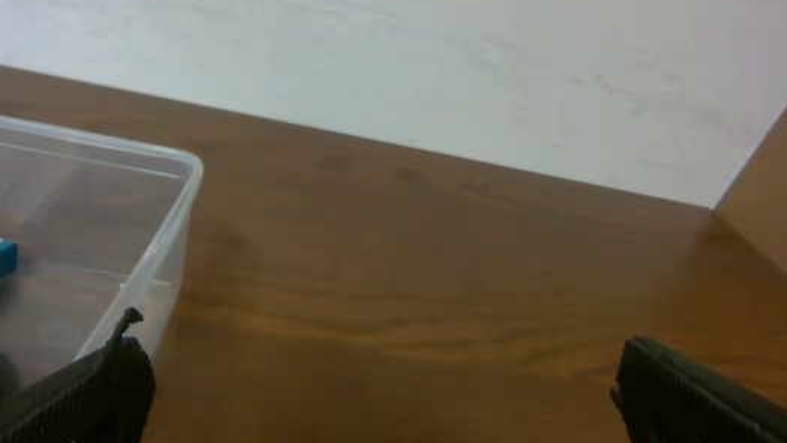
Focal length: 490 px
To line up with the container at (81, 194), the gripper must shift left.
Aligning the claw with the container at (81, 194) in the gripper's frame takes 0.185 metres to the left and 0.050 metres down.
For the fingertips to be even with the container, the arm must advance 0.200 metres.
